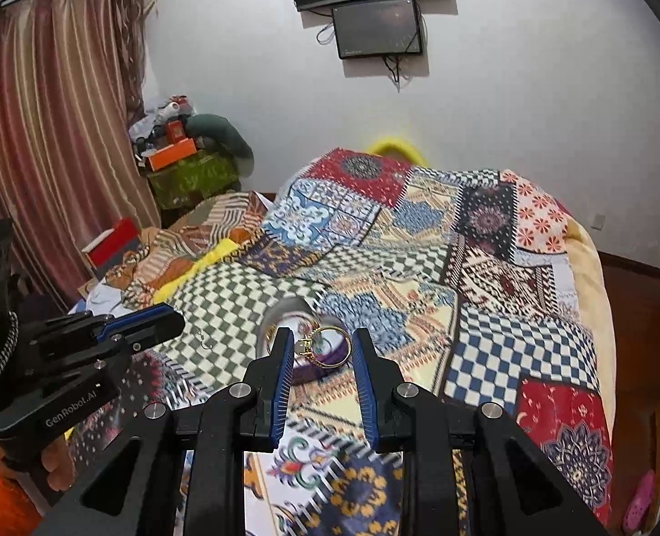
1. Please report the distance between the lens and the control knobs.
No control knobs in this image
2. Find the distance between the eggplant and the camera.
Not in the image
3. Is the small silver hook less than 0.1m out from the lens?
No
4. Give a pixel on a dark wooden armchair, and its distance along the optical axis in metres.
Can't see any dark wooden armchair
